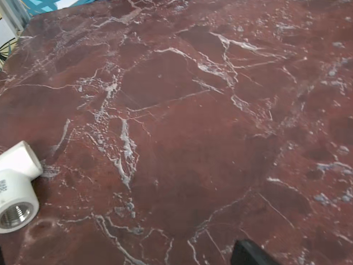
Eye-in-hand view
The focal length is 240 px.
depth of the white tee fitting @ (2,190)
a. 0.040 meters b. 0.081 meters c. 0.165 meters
c
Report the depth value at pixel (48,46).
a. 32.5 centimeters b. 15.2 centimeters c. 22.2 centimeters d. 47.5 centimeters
a
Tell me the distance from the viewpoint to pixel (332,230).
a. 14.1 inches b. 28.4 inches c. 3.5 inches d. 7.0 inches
d
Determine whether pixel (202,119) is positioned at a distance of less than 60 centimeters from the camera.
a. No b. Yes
b
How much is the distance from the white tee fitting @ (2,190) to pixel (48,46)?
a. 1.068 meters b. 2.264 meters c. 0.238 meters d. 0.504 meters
c
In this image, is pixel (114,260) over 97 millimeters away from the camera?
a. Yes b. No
a
